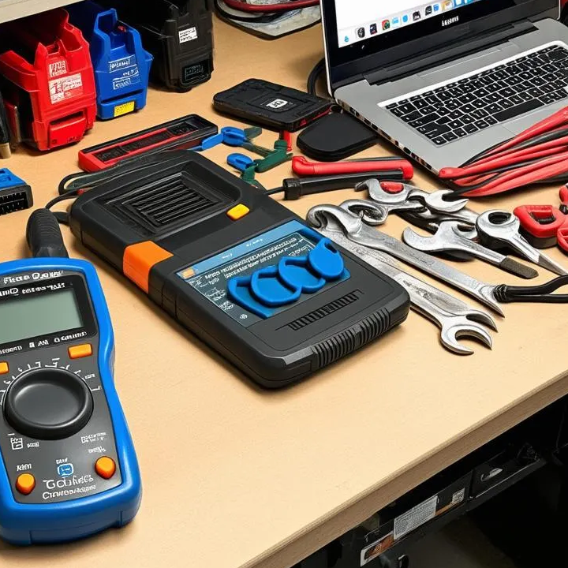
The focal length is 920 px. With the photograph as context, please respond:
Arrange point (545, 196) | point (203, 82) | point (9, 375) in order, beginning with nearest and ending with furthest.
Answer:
1. point (9, 375)
2. point (545, 196)
3. point (203, 82)

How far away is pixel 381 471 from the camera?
68cm

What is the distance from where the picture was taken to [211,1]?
1240 millimetres

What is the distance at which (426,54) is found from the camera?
1174 mm

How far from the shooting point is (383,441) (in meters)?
0.71

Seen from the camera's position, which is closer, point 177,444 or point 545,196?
point 177,444

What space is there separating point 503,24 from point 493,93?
6.6 inches

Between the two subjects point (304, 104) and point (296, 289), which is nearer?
point (296, 289)

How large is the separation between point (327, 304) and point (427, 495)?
319 millimetres

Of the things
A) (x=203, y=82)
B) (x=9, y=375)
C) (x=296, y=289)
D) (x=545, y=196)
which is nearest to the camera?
(x=9, y=375)

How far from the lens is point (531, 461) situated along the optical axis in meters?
1.08

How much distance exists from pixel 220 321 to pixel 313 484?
0.55ft

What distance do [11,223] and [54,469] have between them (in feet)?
1.32

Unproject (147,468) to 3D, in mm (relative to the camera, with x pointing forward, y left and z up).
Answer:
(682, 103, -139)

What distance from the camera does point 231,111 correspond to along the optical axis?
114cm

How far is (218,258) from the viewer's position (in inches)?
32.5

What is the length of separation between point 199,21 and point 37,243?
0.46 meters

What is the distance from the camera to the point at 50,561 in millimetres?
608

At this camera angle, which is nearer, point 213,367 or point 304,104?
point 213,367

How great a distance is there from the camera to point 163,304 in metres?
0.82

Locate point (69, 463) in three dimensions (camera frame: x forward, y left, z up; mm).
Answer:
(616, 146, -121)

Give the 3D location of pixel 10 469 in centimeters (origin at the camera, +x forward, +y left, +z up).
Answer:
(61, 18, -12)

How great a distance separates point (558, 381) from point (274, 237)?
282mm
